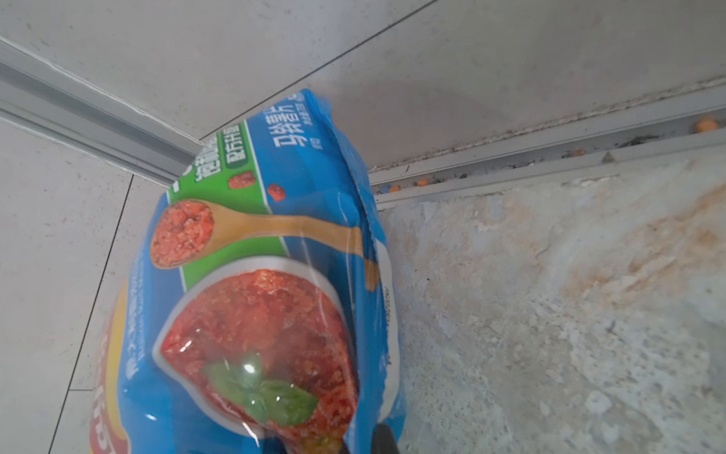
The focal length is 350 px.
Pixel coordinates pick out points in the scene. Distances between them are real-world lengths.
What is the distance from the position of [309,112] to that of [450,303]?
0.095 metres

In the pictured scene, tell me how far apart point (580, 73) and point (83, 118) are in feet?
0.935

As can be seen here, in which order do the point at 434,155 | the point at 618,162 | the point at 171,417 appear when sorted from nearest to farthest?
the point at 171,417 < the point at 618,162 < the point at 434,155

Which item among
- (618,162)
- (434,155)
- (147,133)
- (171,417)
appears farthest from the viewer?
(147,133)

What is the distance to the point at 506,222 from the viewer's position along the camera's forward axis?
0.142m

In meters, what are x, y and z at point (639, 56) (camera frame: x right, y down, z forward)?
(0.108, -0.061, 0.136)

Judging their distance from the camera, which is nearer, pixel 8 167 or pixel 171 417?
pixel 171 417

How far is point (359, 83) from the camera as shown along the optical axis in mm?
177

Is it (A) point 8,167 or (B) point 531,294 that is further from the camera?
(A) point 8,167

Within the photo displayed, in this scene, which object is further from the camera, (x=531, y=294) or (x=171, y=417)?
(x=531, y=294)

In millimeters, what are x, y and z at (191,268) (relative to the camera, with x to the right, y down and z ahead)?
(-58, 13, 118)

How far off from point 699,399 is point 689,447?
0.012 meters

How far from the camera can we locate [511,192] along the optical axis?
14.5cm

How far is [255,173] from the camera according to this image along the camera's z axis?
13.0 centimetres

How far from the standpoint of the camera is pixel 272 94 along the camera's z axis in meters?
0.199

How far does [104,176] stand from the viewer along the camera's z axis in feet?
0.832

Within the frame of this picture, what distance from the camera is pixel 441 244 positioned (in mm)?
159

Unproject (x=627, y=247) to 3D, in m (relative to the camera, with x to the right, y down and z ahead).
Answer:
(0.087, 0.006, 0.112)

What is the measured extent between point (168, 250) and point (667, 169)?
170 millimetres

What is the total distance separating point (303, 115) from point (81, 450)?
10.40 inches

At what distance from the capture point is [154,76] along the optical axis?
0.202 metres

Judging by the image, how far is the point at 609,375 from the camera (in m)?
0.105

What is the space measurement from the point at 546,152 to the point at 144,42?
0.673ft
